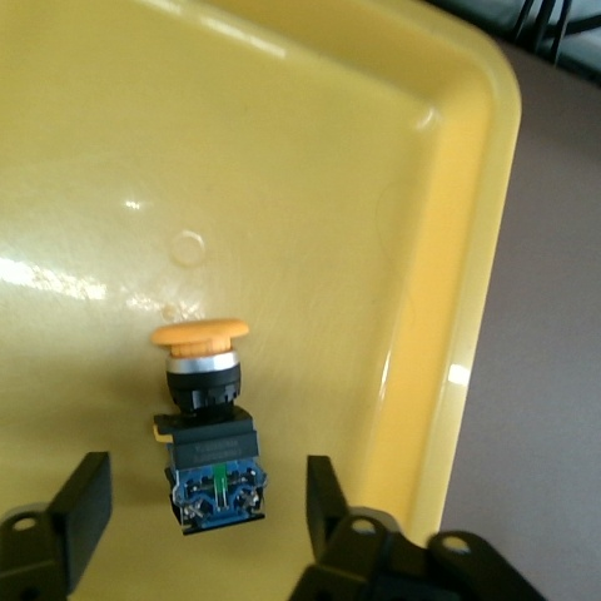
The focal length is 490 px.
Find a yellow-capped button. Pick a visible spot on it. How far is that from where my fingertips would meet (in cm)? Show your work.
Where the fingertips would meet: at (211, 478), depth ≈ 16.4 cm
Yellow-capped button: at (208, 337), depth ≈ 18.7 cm
Forward = object depth - fingertip depth = 18.7 - 16.4 = 2.3 cm
Right of the fingertips ≈ -0.3 cm
Down from the fingertips ≈ -4.6 cm
Distance = √(forward² + right² + down²) = √(2.3² + (-0.3)² + (-4.6)²) = 5.2 cm
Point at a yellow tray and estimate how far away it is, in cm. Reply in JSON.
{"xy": [74, 175], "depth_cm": 20.4}
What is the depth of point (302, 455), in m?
0.223
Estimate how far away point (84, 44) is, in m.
0.208
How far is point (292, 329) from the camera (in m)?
0.225
